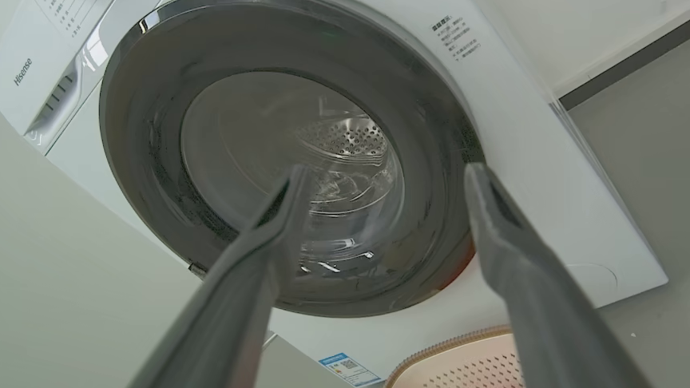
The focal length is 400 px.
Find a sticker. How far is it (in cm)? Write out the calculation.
Pixel: (450, 29)
Edge pixels: (443, 17), (468, 55)
Apparent size = sqrt((468 - 443)^2 + (55 - 17)^2) = 45 px
Actual size: about 4.6 cm
Distance = focal length * actual size / apparent size = 400 * 4.6 / 45 = 40.9 cm
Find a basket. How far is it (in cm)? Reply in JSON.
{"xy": [465, 368], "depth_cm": 60.5}
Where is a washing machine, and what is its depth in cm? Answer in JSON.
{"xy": [251, 35], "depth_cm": 38.8}
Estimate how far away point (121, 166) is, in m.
0.52
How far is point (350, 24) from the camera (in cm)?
35.6
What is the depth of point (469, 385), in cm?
61.8
